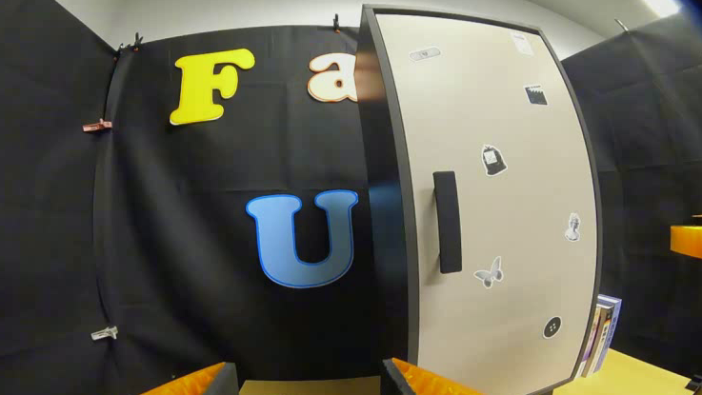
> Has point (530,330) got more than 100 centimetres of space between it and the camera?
No
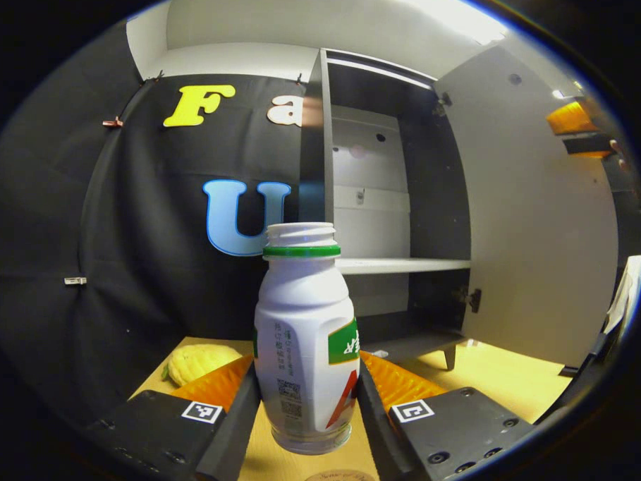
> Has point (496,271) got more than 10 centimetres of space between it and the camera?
Yes
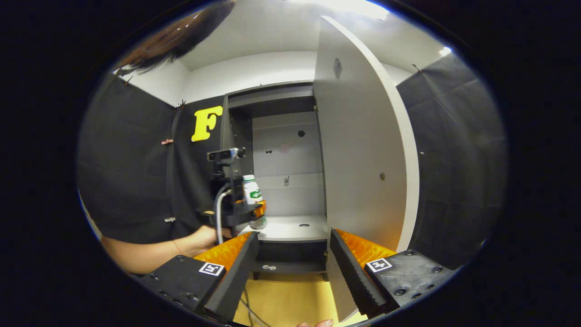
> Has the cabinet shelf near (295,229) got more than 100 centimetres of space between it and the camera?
No
